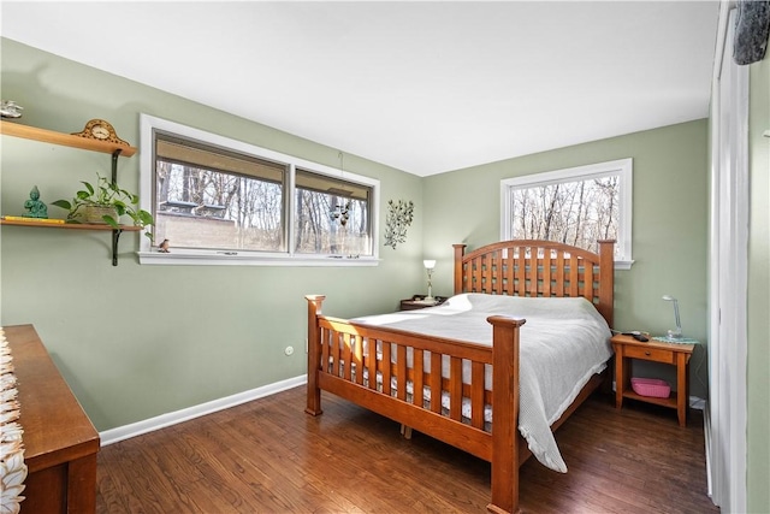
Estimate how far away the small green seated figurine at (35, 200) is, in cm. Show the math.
Endpoints: (35, 185), (35, 218)
True size ≈ 18.0 cm
Size in the image = 218 - 185 = 33 px
Focal length ≈ 350 px
Depth = focal length * true size / size in the image = 350 * 18.0 / 33 = 190.9 cm
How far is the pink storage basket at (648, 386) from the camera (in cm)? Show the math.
Endpoints: (630, 385), (671, 390)
True size ≈ 32.1 cm
Size in the image = sqrt((671 - 630)^2 + (390 - 385)^2) = 41 px
Depth = focal length * true size / size in the image = 350 * 32.1 / 41 = 274.0 cm
